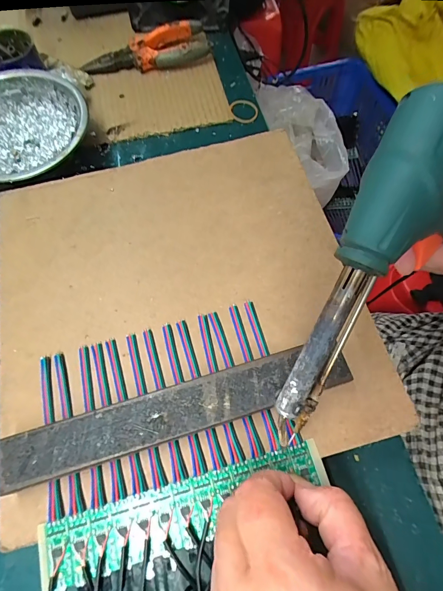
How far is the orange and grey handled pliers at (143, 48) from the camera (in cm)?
37.8
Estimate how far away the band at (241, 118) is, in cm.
36.6
